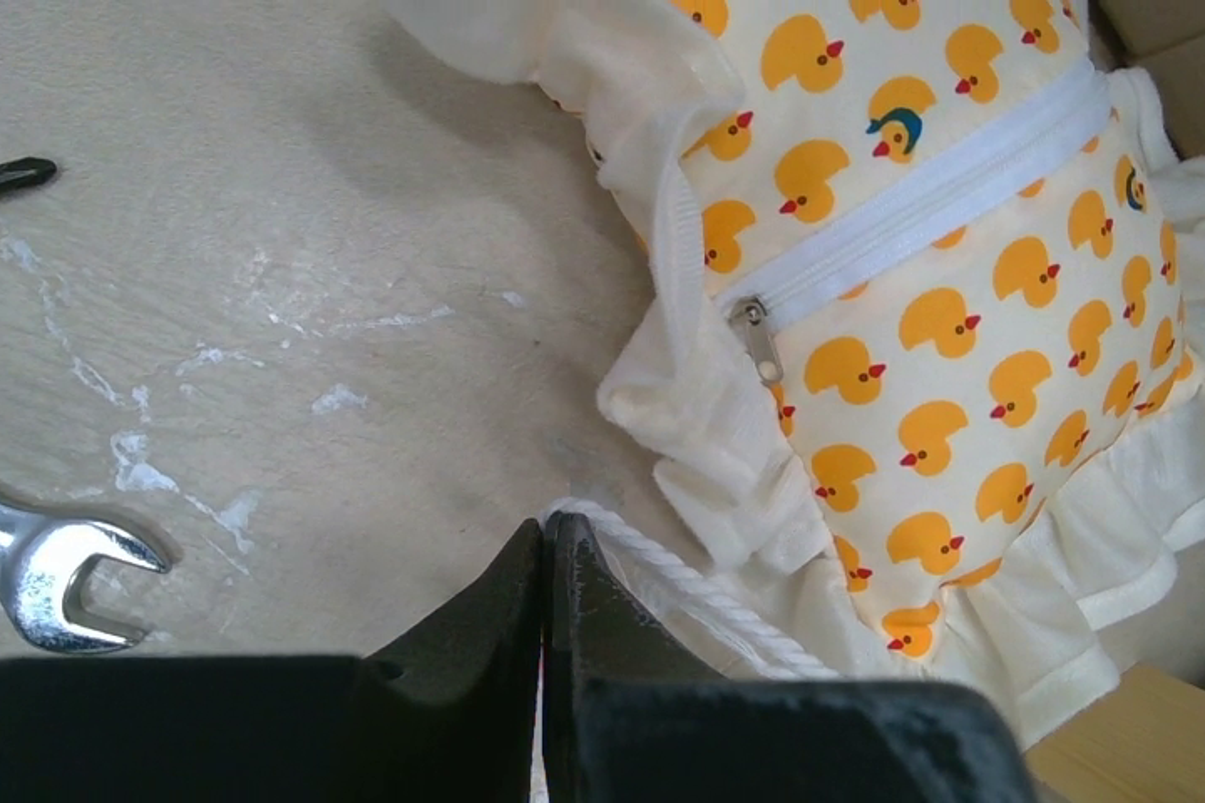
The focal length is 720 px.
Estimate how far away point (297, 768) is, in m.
0.03
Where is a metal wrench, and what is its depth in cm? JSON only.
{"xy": [29, 551], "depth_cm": 16.1}
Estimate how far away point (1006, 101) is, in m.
0.15
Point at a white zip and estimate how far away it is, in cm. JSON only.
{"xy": [1010, 154], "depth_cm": 14.7}
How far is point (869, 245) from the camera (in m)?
0.15
